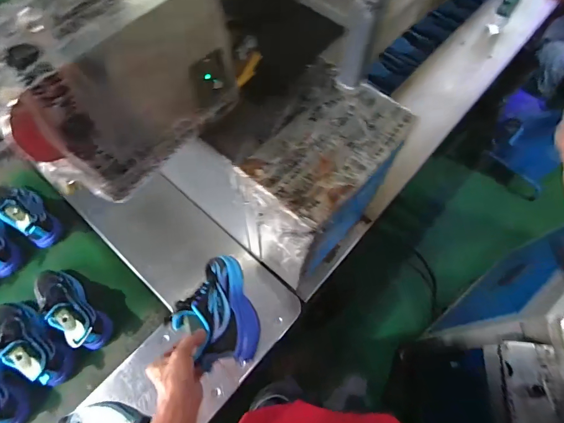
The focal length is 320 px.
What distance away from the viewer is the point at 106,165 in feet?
1.346

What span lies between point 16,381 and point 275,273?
64.1 centimetres

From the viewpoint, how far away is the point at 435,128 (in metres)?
1.308

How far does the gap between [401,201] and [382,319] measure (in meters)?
0.574

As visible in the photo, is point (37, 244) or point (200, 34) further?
point (37, 244)

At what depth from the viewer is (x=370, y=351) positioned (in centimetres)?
151.2

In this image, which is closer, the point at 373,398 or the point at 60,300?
the point at 60,300

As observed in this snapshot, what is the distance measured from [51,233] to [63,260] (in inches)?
3.55

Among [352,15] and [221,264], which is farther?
[221,264]

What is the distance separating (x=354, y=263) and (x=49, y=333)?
1.221 meters

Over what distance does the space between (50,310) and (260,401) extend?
1.654 feet

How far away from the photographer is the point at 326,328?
155.7cm

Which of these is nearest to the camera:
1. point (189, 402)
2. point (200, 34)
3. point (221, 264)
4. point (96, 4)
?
point (96, 4)

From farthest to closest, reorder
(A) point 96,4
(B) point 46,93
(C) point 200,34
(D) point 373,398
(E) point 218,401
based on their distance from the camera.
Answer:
(D) point 373,398, (E) point 218,401, (C) point 200,34, (A) point 96,4, (B) point 46,93

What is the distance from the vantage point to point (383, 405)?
4.709ft

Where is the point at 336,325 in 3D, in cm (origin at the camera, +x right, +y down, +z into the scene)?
(25.8, 54.6, 154.7)

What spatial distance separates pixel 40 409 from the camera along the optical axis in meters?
0.737

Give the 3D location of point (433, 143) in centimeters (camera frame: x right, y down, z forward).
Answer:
(62.3, -28.1, 133.2)

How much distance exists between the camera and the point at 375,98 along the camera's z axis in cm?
60.9

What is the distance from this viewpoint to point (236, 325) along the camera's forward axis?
1.776 feet

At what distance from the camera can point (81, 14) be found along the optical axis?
339 millimetres

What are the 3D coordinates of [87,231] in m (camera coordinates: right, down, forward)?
(-0.558, 0.058, 0.928)

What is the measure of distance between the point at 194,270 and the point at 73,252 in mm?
336
